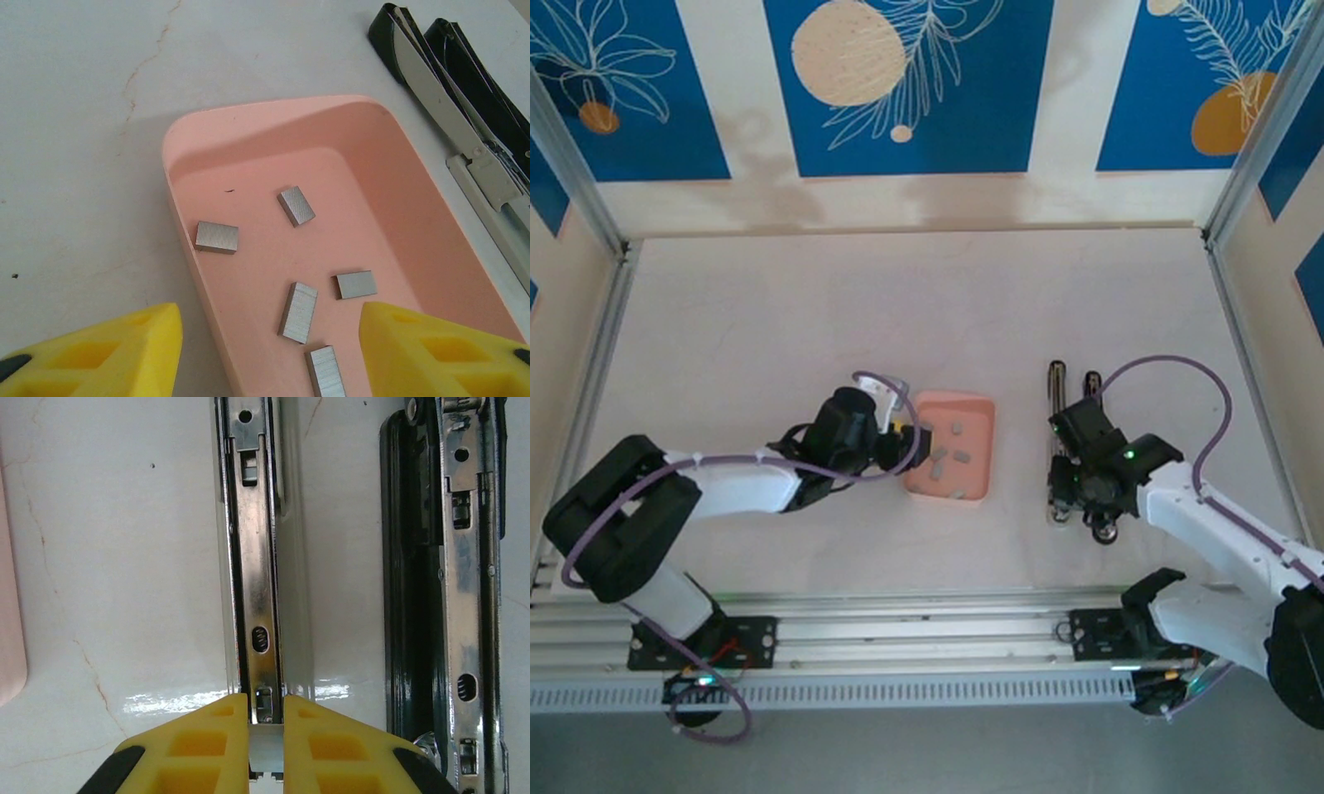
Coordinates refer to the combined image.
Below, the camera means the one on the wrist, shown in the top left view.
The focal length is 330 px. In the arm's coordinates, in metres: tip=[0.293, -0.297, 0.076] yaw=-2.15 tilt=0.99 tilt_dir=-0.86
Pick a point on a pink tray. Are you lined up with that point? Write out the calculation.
Pink tray: pixel (178, 215)
Going straight down, the gripper lands at: (220, 335)
Offset right in the image ≈ -0.027 m
Offset up in the image ≈ 0.035 m
Image right, in the arm's axes = (cos(yaw), sin(yaw)) = (cos(-2.15), sin(-2.15)) = (-0.547, -0.837)
Image up, in the arm's axes = (-sin(yaw), cos(yaw)) = (0.837, -0.547)
Move = offset right * image right + offset up * image up = -0.027 * (-0.547, -0.837) + 0.035 * (0.837, -0.547) = (0.044, 0.003) m
New position = tip + move = (0.293, -0.297) + (0.044, 0.003) = (0.337, -0.294) m
Length of the move = sqrt(0.044^2 + 0.003^2) = 0.044 m
Lined up (within 0.02 m)? 0.044 >= 0.02, so no
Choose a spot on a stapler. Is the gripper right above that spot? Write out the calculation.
Stapler: pixel (464, 108)
Going straight down, the gripper lands at: (220, 335)
Offset right in the image ≈ 0.175 m
Offset up in the image ≈ 0.162 m
Image right, in the arm's axes = (cos(yaw), sin(yaw)) = (cos(-2.15), sin(-2.15)) = (-0.547, -0.837)
Image up, in the arm's axes = (-sin(yaw), cos(yaw)) = (0.837, -0.547)
Move = offset right * image right + offset up * image up = 0.175 * (-0.547, -0.837) + 0.162 * (0.837, -0.547) = (0.040, -0.235) m
New position = tip + move = (0.293, -0.297) + (0.040, -0.235) = (0.333, -0.532) m
Length of the move = sqrt(0.040^2 + (-0.235)^2) = 0.238 m
Lined up (within 0.02 m)? 0.238 >= 0.02, so no
